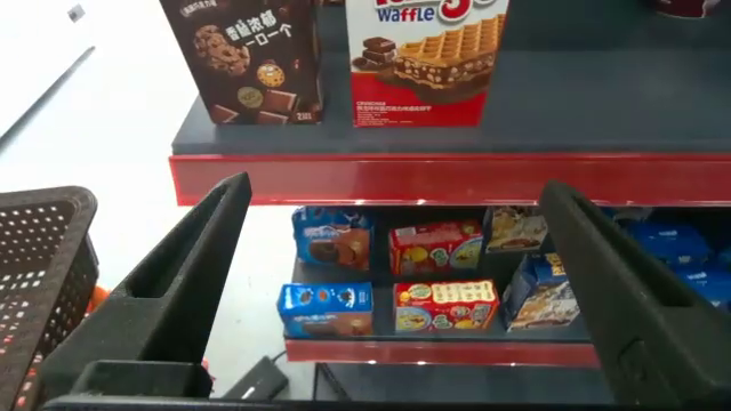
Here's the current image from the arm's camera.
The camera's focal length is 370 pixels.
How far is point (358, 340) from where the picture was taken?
56.7 cm
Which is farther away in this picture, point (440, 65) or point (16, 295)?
point (16, 295)
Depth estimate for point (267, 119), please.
28.2 cm
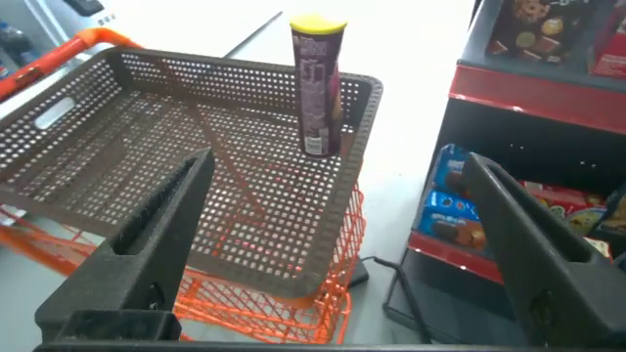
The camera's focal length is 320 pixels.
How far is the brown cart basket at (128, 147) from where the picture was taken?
52.7 cm
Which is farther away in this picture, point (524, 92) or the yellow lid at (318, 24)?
point (524, 92)
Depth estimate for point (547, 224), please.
9.0 cm
